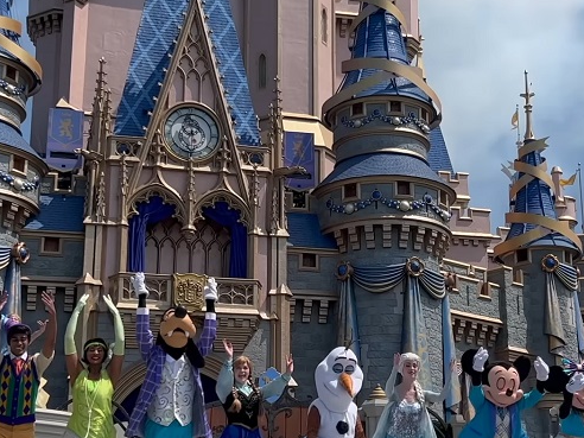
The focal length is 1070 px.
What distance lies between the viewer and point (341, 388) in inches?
332

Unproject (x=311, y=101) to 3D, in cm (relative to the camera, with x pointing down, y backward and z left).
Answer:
(-336, -3051, -57)

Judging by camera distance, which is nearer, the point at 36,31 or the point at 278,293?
the point at 278,293

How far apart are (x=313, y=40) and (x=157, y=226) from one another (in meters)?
9.07

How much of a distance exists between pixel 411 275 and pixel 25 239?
865 cm

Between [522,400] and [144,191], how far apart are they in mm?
15891

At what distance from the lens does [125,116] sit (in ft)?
83.3

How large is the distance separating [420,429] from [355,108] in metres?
17.9

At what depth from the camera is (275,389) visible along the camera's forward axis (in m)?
10.4

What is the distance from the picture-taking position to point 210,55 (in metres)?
26.0

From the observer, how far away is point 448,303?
2508 cm

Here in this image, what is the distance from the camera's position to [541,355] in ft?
90.7

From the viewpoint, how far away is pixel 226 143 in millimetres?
25212

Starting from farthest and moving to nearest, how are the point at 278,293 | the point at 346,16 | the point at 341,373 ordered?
the point at 346,16
the point at 278,293
the point at 341,373

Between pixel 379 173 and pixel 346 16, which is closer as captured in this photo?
pixel 379 173

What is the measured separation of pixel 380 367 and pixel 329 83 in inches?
438

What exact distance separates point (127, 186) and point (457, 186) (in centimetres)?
1433

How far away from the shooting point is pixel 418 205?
2483cm

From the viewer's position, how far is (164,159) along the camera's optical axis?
24.7 m

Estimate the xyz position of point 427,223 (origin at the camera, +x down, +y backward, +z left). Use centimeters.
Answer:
(11, -2469, -316)

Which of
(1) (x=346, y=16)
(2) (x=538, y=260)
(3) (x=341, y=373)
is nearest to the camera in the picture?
(3) (x=341, y=373)

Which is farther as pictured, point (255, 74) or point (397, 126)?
point (255, 74)

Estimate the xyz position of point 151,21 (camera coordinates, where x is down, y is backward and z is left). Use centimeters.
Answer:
(-504, -2737, 359)
